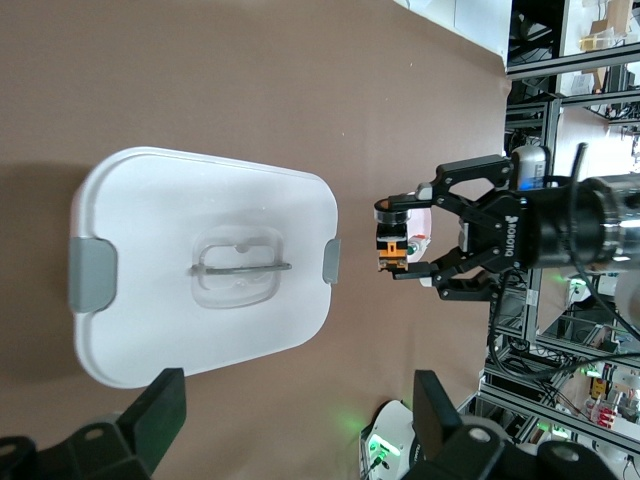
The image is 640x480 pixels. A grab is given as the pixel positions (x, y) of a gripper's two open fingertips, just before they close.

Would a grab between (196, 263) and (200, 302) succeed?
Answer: No

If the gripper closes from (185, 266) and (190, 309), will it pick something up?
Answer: No

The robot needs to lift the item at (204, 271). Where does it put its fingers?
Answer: [[241, 258], [241, 281]]

